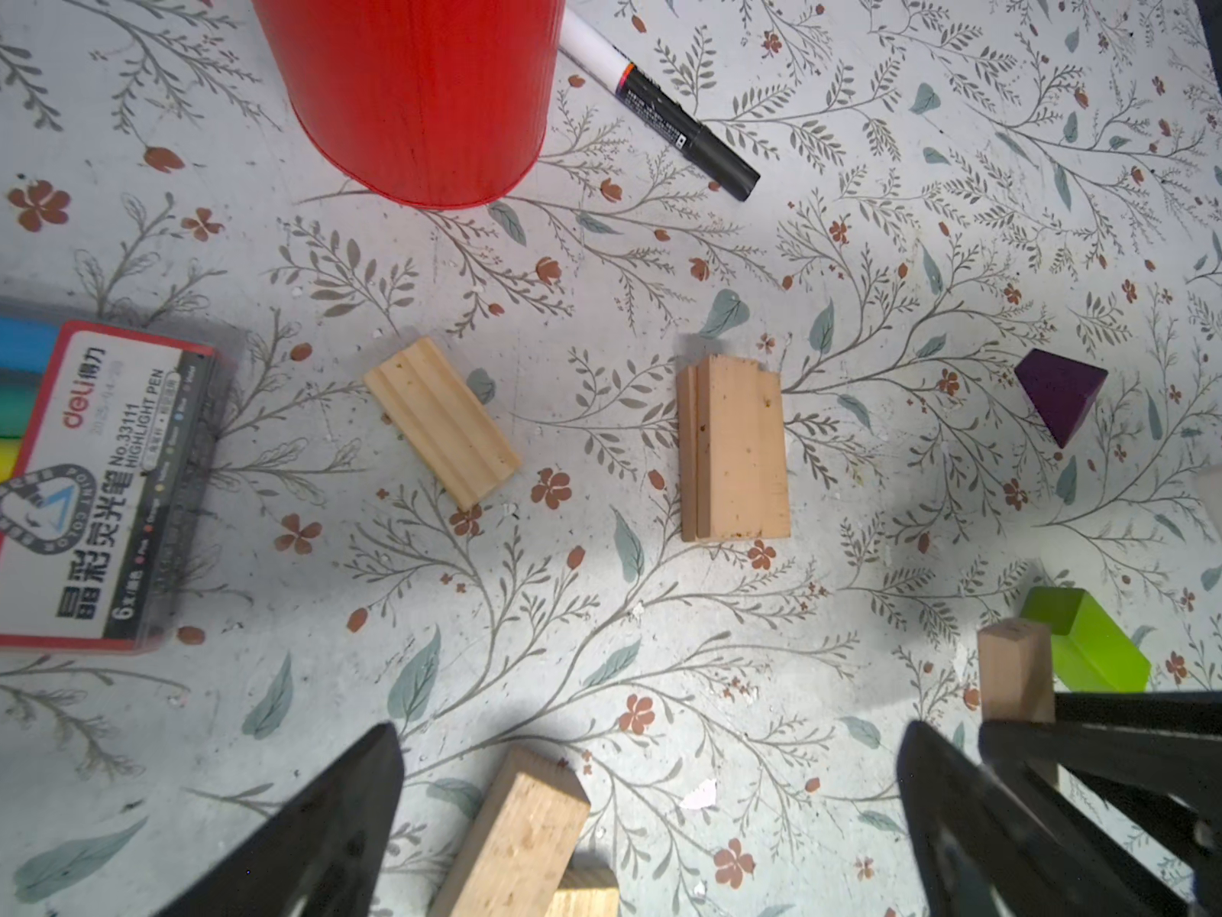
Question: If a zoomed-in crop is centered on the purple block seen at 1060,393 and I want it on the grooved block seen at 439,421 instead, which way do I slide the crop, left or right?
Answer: Left.

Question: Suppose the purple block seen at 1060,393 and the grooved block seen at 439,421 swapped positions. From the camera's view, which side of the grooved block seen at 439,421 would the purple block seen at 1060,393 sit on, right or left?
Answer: Left.

